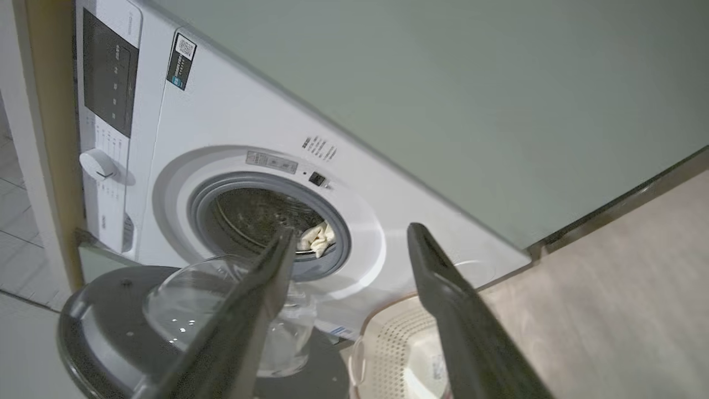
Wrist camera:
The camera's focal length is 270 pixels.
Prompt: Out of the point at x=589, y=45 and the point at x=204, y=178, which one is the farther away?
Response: point at x=204, y=178

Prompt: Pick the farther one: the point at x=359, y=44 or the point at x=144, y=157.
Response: point at x=144, y=157

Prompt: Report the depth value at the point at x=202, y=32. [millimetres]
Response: 297

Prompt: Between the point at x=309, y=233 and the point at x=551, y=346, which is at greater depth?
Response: point at x=309, y=233

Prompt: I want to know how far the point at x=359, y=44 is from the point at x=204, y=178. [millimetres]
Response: 333

